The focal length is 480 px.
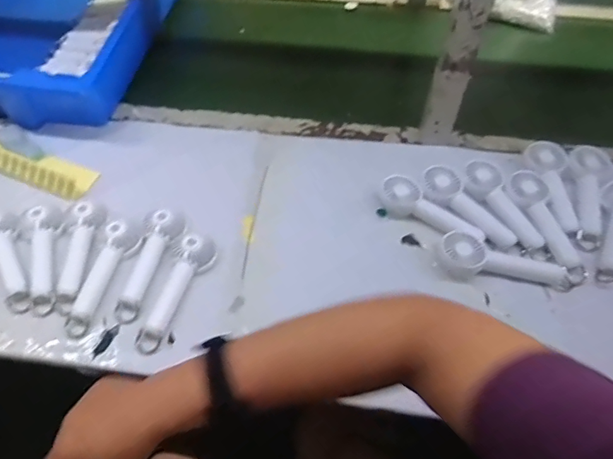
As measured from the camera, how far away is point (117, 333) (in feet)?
1.815

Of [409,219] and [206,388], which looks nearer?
[206,388]

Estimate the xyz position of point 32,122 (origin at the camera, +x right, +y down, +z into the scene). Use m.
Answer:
(-0.439, -0.172, 0.751)

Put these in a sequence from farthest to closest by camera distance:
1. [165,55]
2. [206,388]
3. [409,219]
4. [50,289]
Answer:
[165,55] > [409,219] > [50,289] > [206,388]

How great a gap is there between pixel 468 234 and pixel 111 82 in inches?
22.92

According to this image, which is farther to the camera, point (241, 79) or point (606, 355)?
point (241, 79)

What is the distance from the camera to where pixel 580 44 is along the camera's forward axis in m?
1.131

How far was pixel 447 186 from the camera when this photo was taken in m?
0.674

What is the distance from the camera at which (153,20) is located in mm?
897

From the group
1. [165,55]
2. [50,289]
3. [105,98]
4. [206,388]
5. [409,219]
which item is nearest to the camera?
[206,388]

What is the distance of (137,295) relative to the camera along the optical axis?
0.575m

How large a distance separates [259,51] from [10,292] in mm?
645

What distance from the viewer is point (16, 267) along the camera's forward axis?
591 millimetres

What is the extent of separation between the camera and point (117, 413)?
370mm

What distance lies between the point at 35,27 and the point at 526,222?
0.922 m

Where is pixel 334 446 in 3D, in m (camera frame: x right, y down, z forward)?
(0.039, 0.307, 0.689)

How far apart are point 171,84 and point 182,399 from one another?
0.773 meters

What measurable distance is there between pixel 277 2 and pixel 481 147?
556 millimetres

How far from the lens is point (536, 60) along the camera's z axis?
1.163 meters

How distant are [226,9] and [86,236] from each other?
2.093 feet

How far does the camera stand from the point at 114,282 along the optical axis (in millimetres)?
585

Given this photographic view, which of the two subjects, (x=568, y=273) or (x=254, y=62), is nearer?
(x=568, y=273)

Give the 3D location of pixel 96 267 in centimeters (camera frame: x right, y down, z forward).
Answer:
(-26.3, 4.8, 59.2)
